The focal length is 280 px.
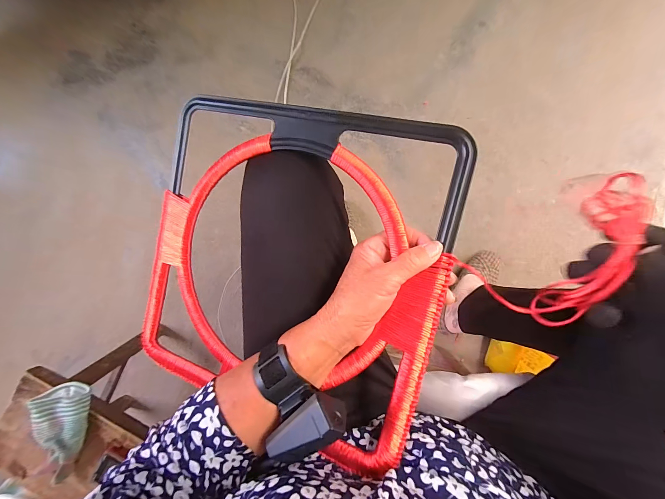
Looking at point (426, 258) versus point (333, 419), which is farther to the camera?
point (426, 258)

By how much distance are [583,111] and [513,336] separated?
696mm

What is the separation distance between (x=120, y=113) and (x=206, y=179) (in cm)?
73.5

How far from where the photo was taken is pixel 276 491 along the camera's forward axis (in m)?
0.199

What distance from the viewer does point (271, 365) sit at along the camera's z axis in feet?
0.813

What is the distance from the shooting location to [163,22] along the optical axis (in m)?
0.887

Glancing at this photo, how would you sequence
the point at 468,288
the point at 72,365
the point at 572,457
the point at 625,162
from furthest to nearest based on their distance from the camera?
the point at 72,365, the point at 625,162, the point at 468,288, the point at 572,457

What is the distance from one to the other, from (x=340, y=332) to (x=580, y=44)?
105.4cm

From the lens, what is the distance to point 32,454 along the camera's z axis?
1.781 feet

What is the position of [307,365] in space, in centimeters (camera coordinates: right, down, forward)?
(-2.2, 10.3, 24.9)

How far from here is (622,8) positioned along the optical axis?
0.748 metres

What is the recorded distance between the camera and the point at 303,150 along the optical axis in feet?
0.959

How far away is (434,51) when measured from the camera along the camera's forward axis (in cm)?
78.2

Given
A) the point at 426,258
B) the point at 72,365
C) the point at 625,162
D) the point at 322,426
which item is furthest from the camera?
the point at 72,365

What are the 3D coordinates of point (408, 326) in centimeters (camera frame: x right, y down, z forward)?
(7.1, 7.2, 26.1)

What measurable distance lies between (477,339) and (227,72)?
1036 mm

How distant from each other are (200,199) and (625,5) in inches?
46.75

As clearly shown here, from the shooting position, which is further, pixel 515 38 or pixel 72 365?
pixel 72 365

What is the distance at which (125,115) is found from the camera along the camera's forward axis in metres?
0.810

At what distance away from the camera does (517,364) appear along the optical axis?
2.117ft

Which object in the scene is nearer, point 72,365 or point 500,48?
point 500,48

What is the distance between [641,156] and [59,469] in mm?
1420

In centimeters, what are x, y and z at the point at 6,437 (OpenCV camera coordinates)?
(-62.7, 36.2, 53.7)
